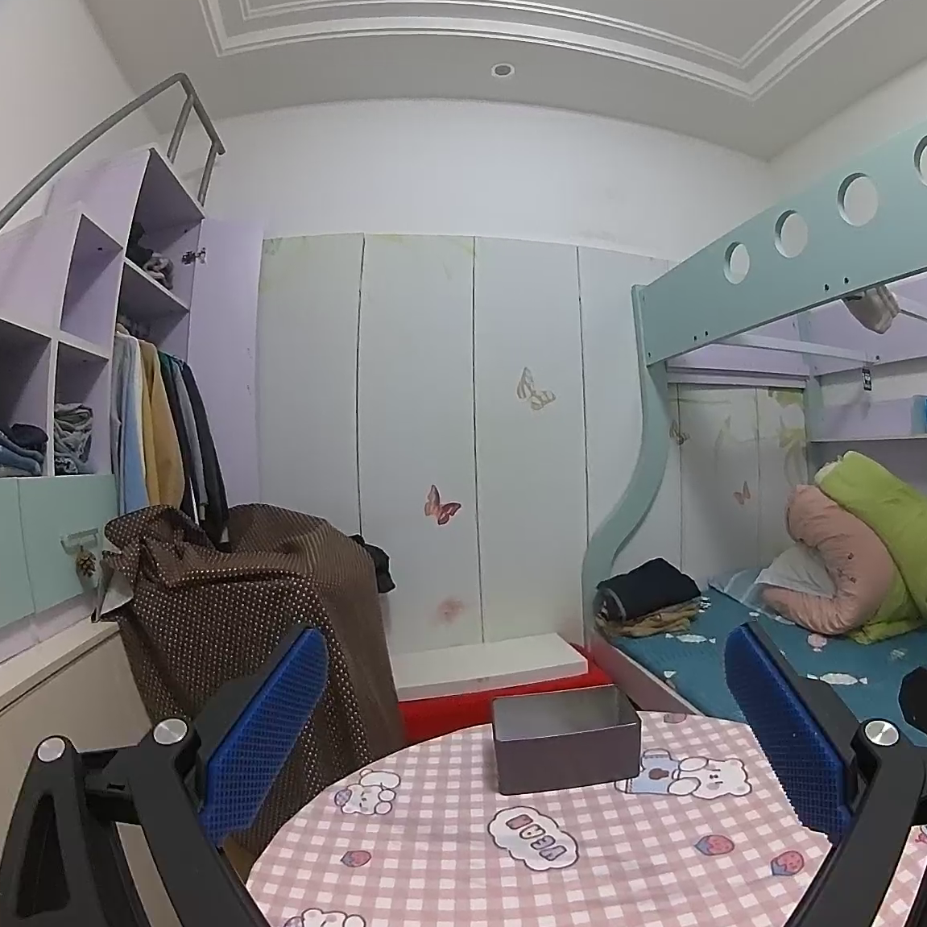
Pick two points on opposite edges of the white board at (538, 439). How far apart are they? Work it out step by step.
True span ≈ 40.1 cm
Endpoints: (476, 441), (585, 439)
Apparent span = √((585 - 476)² + (441 - 439)²) = 109 px
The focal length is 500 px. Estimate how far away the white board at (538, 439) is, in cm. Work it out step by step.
Depth = focal length · true span / apparent span = 500 · 40.1 / 109 = 183.9 cm
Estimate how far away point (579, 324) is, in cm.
181.3
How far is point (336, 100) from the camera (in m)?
1.511
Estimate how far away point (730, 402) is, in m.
1.985
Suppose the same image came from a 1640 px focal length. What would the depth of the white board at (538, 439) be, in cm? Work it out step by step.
Depth = focal length · true span / apparent span = 1640 · 40.1 / 109 = 603.3 cm
